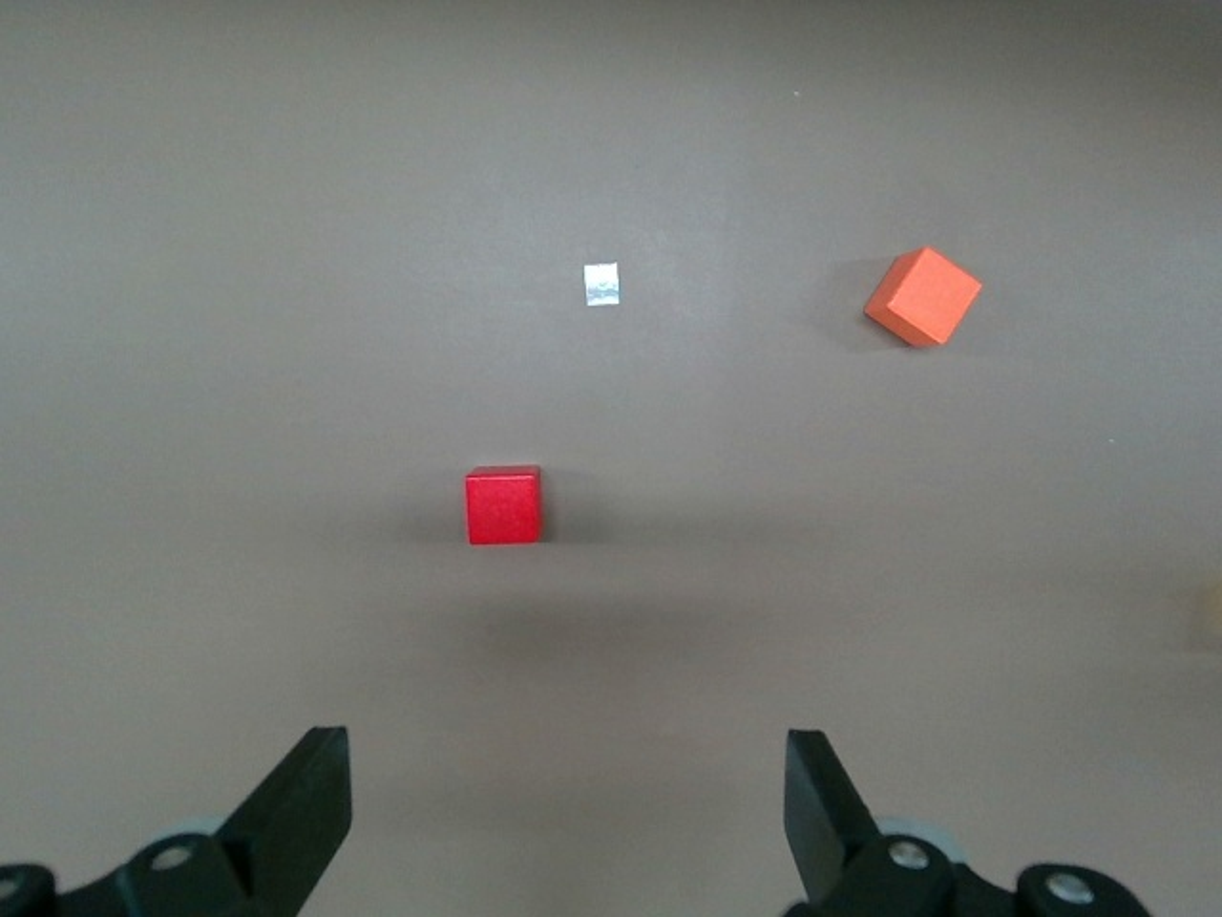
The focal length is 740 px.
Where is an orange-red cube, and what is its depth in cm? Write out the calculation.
Location: (925, 297)
Endpoints: (896, 337), (948, 260)
Size in pixels = sqrt((948 - 896)**2 + (337 - 260)**2) = 93 px
Physical size ~ 6.3 cm
Depth = focal length * physical size / size in pixels = 740 * 6.3 / 93 = 50.1 cm
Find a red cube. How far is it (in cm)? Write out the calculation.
Location: (505, 507)
Endpoints: (464, 506), (543, 506)
Size in pixels = 543 - 464 = 79 px
Physical size ~ 5.4 cm
Depth = focal length * physical size / size in pixels = 740 * 5.4 / 79 = 50.6 cm
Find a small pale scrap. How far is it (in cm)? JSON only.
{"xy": [604, 285], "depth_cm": 54.5}
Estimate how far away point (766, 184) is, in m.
0.539
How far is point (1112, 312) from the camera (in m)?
0.558
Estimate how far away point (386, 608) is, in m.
0.574
